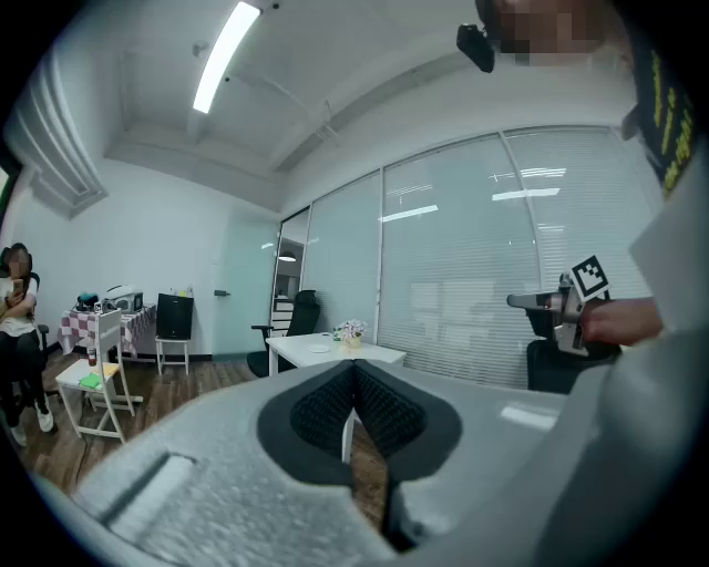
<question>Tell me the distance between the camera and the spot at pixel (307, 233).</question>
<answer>Around 7 ft.</answer>
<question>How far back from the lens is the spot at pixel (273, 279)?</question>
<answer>Around 9 ft.</answer>
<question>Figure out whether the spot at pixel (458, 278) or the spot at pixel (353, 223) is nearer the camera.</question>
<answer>The spot at pixel (458, 278).</answer>
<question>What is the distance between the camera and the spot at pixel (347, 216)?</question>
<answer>Around 6 ft.</answer>
